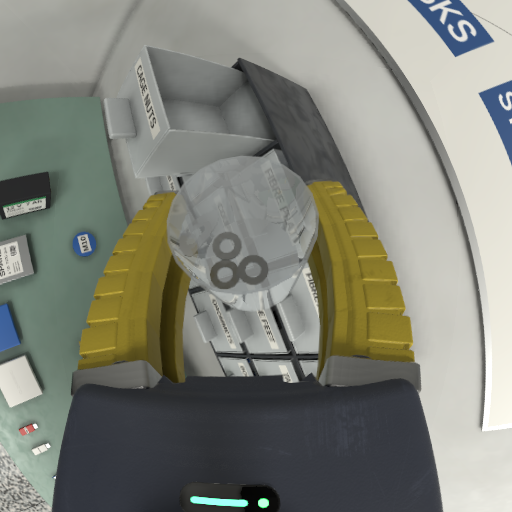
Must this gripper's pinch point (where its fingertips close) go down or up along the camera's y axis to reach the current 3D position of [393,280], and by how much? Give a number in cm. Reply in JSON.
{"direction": "down", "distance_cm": 2.8}

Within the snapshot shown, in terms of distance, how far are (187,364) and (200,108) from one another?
0.73 metres

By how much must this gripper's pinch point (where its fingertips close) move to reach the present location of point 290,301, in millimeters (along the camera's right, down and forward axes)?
(37, 61, 86)

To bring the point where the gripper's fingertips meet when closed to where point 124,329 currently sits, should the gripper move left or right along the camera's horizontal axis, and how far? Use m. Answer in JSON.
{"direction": "left", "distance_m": 0.034}

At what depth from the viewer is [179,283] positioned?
0.12m

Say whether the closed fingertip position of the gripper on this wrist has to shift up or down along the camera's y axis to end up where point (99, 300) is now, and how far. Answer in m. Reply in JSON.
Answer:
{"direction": "down", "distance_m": 0.035}

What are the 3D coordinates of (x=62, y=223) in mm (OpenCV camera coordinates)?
(-530, -89, 566)

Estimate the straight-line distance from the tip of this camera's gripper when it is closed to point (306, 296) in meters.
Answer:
0.11

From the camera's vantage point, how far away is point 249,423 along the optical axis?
4.5 cm

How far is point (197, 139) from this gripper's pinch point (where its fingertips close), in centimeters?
7.2

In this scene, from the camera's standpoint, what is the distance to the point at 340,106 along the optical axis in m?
0.28

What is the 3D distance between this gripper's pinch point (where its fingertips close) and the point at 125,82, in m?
0.17

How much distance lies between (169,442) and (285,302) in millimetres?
190

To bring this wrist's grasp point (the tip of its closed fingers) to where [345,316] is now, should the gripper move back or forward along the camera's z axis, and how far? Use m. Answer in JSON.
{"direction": "back", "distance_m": 0.076}

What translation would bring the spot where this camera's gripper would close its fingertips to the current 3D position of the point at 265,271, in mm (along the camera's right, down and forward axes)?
(12, 30, 20)

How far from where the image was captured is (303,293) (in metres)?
0.23

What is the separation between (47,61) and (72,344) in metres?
0.98

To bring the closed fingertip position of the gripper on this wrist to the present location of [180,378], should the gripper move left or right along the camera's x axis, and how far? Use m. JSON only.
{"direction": "left", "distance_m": 0.024}

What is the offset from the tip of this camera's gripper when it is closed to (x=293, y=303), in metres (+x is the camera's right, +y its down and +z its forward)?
(0.040, 0.063, 0.088)

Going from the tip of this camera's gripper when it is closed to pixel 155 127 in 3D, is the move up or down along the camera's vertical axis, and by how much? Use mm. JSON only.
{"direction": "up", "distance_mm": 64}
